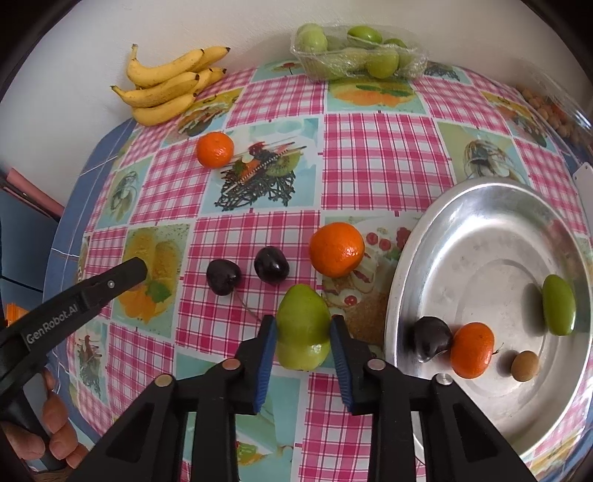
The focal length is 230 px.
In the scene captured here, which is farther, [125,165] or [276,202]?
[125,165]

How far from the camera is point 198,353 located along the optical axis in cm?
16.7

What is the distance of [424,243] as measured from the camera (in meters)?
0.129

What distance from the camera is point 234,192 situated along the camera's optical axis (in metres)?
0.207

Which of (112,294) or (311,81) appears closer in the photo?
(112,294)

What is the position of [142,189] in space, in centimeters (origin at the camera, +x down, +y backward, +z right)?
(-10.1, -25.1, -22.2)

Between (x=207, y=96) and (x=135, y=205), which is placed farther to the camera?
(x=207, y=96)

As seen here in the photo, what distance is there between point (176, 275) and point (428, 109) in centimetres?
32.6

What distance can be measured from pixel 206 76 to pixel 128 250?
31.0 centimetres

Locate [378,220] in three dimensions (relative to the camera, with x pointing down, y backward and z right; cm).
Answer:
(-3.2, -16.8, 6.1)

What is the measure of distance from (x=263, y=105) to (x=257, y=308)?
24.7cm

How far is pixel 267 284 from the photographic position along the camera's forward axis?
0.570 ft

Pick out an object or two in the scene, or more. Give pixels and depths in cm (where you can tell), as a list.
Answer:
- green pear [302,311]: 12.1 cm
- green fruit [558,309]
- tangerine [472,349]: 10.1 cm
- dark plum [432,338]: 11.6 cm
- silver plate [481,237]: 14.3 cm
- small kiwi [524,365]

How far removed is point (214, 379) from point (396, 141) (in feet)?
0.763

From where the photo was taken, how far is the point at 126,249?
22.3 cm

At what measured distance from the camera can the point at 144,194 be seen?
246 mm

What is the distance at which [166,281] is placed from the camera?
7.69 inches

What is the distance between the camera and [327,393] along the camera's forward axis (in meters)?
0.140
